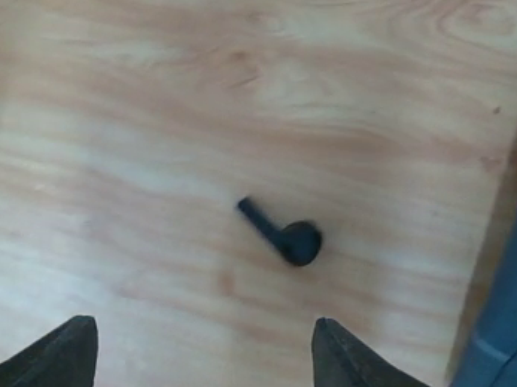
Query: how much to nudge the hand left or right for the black earbud
Use cm. Use signs: + is right.
Result: 3.0
Query: Along the gripper's forward direction, how far do the fingertips have left to the black earbud in cm?
Result: 5.1
